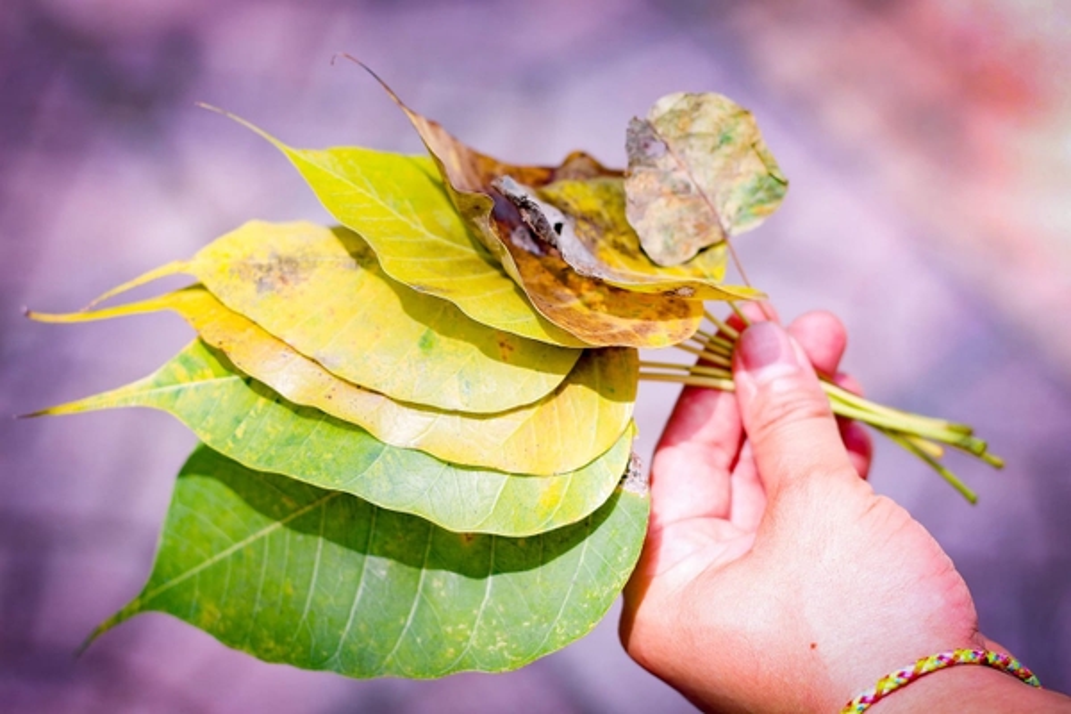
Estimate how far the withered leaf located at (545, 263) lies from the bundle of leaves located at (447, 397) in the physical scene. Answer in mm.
They're about 60mm apart.
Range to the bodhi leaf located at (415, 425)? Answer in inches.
I'd say 13.5in.
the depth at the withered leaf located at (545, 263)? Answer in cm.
I'd say 36.5cm.
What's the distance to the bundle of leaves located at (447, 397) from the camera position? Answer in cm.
34.0cm.
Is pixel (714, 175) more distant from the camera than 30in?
no
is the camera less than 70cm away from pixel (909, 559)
yes
